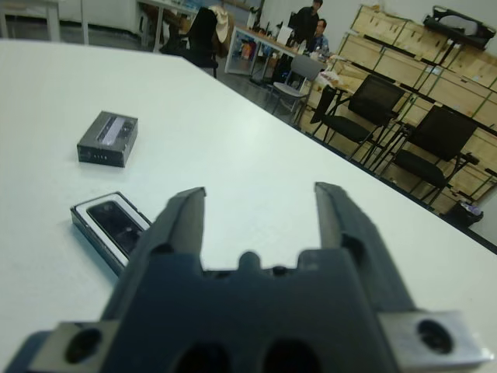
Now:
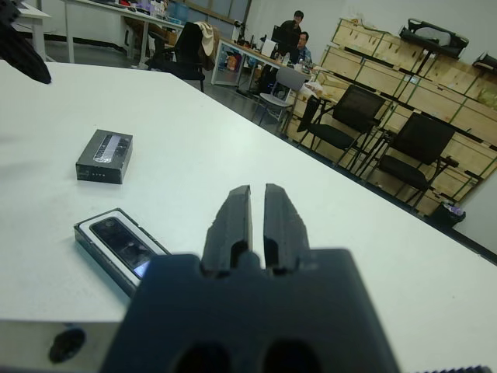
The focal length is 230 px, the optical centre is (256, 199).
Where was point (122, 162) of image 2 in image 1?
[125, 145]
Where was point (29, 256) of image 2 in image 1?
[24, 237]
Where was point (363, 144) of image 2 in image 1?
[378, 137]
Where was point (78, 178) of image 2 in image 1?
[80, 159]
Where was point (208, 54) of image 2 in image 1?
[222, 40]
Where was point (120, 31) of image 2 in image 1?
[135, 17]
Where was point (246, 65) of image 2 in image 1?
[261, 54]
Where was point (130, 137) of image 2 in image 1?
[135, 119]
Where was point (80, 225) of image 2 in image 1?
[76, 208]
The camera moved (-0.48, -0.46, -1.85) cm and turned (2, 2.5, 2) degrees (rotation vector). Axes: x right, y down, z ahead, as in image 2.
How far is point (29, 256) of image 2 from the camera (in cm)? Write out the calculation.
Same point in image 1: (24, 237)
Lens distortion: too large to triangulate
Depth: about 21.1 cm
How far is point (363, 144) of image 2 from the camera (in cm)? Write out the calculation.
Same point in image 1: (378, 137)
Lens distortion: small
Without the rotation = (378, 137) rotated by (-2, -2.5, -2) degrees = (362, 143)
Parallax in x = 362 - 363 = -1 px, too small to triangulate
Depth: about 247.2 cm
